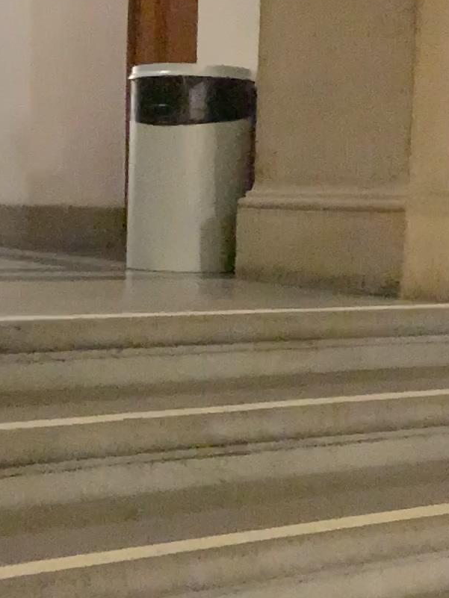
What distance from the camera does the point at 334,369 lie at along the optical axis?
272 centimetres

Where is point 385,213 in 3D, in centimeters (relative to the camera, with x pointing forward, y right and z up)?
(334, 44, 24)

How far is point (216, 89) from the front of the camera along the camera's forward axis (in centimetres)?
417

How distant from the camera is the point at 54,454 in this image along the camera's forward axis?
85.1 inches

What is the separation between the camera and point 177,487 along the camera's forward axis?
217cm

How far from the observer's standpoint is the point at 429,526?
218 centimetres

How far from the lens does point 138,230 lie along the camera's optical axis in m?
4.36

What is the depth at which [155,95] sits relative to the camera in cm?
430

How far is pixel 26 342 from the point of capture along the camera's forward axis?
2445 millimetres

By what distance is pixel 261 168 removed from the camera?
12.6 feet
